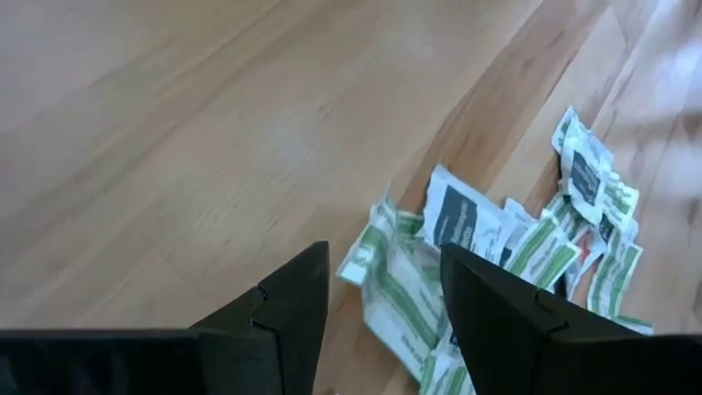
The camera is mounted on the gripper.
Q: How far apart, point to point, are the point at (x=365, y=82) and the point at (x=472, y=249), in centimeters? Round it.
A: roughly 9 centimeters
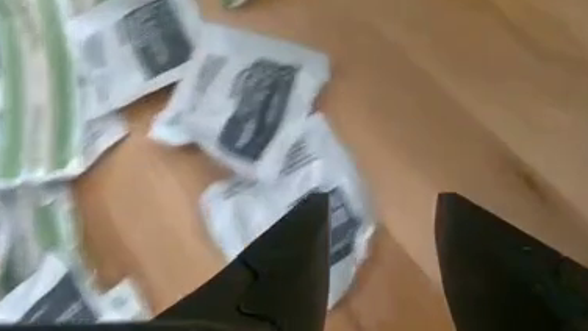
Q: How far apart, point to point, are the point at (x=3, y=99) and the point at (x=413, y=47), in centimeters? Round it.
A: roughly 16 centimeters
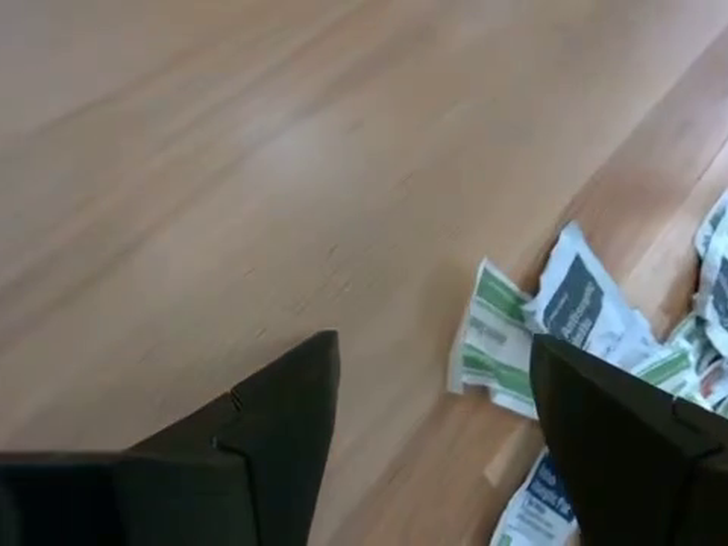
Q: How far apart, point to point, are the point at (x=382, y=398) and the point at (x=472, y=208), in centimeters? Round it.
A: roughly 5 centimeters
